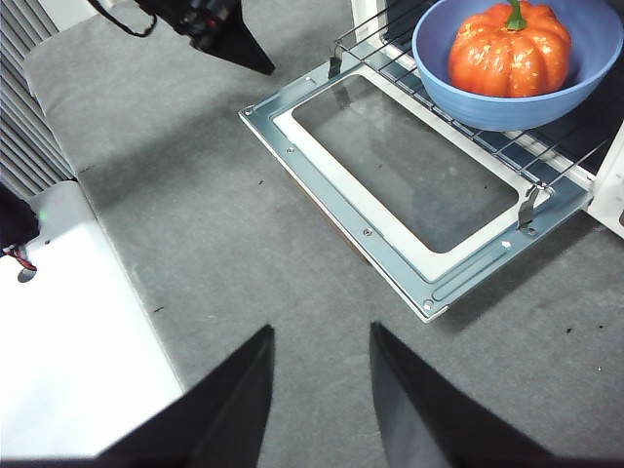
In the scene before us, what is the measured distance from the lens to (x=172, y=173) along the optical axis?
483 millimetres

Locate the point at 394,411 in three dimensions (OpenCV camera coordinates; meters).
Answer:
(0.016, 0.038, 0.094)

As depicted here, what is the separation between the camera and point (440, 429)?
0.237ft

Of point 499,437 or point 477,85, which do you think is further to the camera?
point 477,85

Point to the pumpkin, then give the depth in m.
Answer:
(509, 51), 0.292 m

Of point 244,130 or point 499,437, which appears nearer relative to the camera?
point 499,437

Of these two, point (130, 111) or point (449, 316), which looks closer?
point (449, 316)

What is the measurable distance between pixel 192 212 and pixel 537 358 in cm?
33.3

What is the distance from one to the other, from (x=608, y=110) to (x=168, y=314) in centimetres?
37.2

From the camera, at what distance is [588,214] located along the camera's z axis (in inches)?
14.59

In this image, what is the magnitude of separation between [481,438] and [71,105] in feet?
2.136

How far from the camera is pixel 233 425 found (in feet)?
0.274

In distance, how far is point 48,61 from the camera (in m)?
0.650

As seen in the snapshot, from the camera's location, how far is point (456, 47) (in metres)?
0.320

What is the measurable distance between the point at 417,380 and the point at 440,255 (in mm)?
252

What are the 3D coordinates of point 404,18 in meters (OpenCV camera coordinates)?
(0.082, -0.210, 0.431)

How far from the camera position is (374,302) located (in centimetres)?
36.2

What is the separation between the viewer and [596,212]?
0.334 metres
